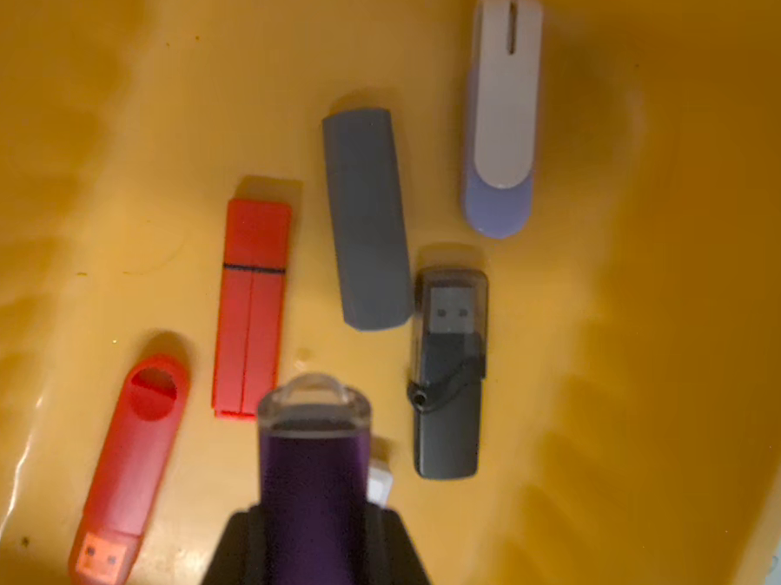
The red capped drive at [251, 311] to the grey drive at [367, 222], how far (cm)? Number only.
3.8

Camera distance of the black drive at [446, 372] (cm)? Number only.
15.9

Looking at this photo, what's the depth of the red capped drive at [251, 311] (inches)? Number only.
6.2

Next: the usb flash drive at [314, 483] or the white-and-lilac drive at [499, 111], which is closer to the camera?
usb flash drive

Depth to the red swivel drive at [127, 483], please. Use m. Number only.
0.160

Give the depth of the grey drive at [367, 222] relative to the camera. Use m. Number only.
0.156

